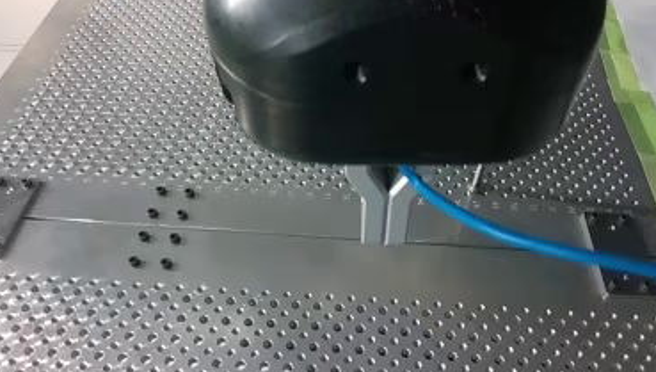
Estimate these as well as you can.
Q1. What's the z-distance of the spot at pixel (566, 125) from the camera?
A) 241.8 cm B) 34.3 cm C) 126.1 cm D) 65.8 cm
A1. D)

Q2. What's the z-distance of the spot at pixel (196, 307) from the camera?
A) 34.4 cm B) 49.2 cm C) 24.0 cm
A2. B)

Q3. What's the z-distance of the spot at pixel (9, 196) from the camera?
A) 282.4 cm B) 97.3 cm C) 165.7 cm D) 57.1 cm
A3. D)

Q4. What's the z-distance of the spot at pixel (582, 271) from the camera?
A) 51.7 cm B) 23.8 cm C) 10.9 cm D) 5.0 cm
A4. A)

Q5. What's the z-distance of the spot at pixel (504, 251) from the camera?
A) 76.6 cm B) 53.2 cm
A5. B)

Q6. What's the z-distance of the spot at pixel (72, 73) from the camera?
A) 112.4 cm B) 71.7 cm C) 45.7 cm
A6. B)

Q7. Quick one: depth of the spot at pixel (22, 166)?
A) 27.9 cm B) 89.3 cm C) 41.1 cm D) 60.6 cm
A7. D)

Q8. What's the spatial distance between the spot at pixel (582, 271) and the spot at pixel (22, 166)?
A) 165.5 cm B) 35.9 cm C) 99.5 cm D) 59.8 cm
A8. D)

